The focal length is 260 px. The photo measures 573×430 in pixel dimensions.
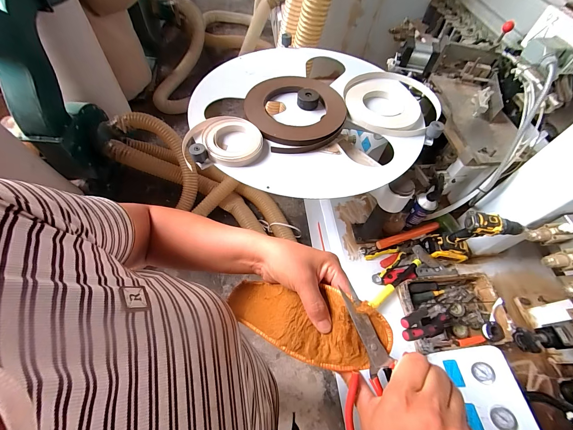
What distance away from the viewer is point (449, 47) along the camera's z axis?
0.959 m

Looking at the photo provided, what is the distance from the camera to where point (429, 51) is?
100.6 cm

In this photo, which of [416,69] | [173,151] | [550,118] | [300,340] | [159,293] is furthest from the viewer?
[173,151]

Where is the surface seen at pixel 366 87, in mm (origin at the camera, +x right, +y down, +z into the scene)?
(278, -443, 901)

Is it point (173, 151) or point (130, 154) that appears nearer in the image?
point (130, 154)

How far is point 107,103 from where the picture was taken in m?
1.709

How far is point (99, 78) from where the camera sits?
62.85 inches

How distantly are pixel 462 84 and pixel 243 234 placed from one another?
1.113 m

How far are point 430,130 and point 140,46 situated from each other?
239.9cm

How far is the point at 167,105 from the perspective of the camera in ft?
6.849

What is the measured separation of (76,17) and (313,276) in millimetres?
1880

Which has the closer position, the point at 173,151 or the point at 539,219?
the point at 539,219

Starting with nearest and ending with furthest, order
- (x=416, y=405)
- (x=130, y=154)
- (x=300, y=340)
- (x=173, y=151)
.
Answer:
(x=416, y=405) < (x=300, y=340) < (x=130, y=154) < (x=173, y=151)

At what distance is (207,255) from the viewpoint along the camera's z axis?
13.97 inches

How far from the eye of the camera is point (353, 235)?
99.6cm

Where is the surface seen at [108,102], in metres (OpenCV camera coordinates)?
(-1.177, -0.743, 1.708)

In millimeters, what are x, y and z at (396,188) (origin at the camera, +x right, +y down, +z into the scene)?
(310, -75, 726)

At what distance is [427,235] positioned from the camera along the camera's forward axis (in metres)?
0.987

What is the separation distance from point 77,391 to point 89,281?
0.260ft

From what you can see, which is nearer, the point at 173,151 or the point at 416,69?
the point at 416,69

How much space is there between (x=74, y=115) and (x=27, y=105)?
0.695 ft

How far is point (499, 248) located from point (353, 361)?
0.942 meters

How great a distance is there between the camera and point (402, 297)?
0.824m
